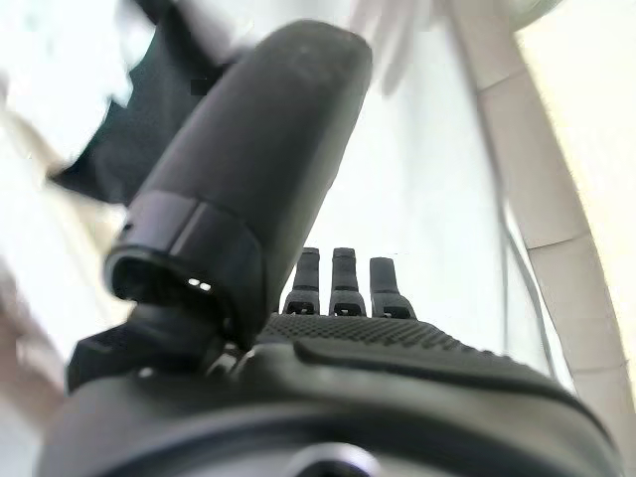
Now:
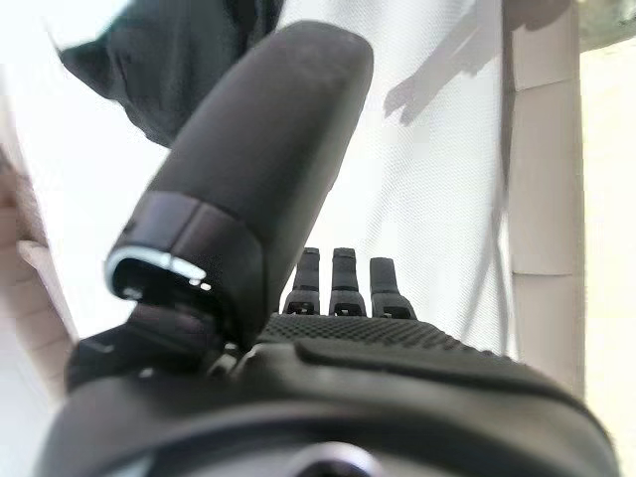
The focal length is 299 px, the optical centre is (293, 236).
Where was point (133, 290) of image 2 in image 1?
on the gripper
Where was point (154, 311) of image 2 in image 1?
on the gripper
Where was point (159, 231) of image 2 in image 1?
on the gripper
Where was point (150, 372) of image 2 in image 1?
on the gripper
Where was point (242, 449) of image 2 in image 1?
on the gripper
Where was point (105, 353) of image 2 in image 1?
on the gripper
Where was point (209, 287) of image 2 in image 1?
on the gripper
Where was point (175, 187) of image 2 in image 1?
on the gripper
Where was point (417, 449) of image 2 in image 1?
on the gripper
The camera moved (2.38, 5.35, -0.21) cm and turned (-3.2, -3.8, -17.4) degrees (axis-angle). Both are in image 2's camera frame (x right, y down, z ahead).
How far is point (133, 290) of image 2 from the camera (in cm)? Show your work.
Match in image 1: it moves with the camera, so can't triangulate
Depth by eye ~ 5.4 cm
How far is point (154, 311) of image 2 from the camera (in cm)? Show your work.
Match in image 1: it moves with the camera, so can't triangulate
Depth by eye ~ 5.3 cm
